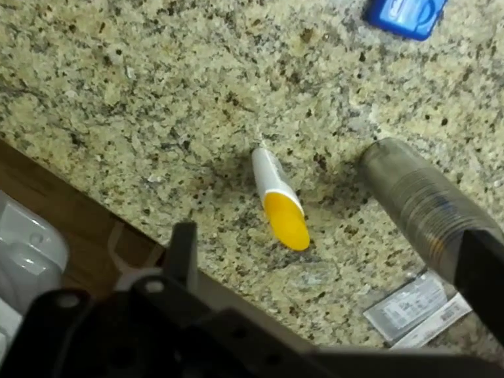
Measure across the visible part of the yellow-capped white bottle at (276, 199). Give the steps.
Real size ≈ 2.4 cm
Edges: (263, 205), (294, 193)
Size in the image = √((294 - 263)² + (205 - 193)²) = 33 px
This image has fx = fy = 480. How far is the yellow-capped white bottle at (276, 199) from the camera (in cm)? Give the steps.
Depth = focal length · real size / size in the image = 480 · 2.4 / 33 = 34.9 cm
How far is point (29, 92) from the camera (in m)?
0.381
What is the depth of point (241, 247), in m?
0.460
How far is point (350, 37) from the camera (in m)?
0.385
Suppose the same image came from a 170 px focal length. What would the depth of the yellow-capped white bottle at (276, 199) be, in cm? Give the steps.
Depth = focal length · real size / size in the image = 170 · 2.4 / 33 = 12.4 cm
